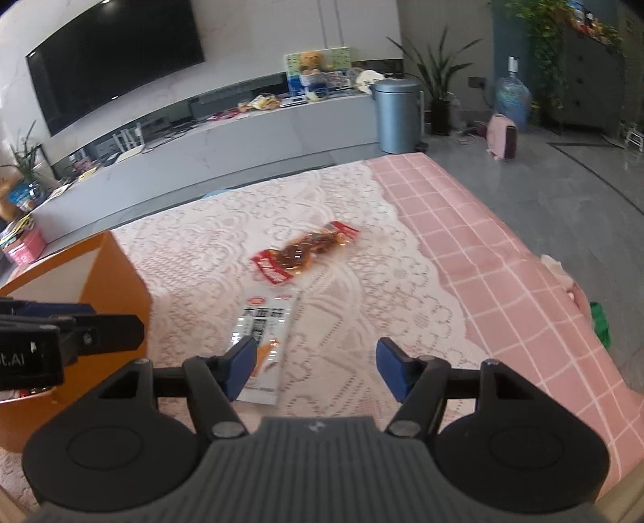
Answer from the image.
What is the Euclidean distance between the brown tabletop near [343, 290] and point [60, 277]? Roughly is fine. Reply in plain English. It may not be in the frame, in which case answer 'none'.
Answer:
none
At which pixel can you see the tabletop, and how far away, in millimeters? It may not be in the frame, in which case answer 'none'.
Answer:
[503, 282], 290 mm
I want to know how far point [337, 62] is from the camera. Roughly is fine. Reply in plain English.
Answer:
The depth is 1489 mm.
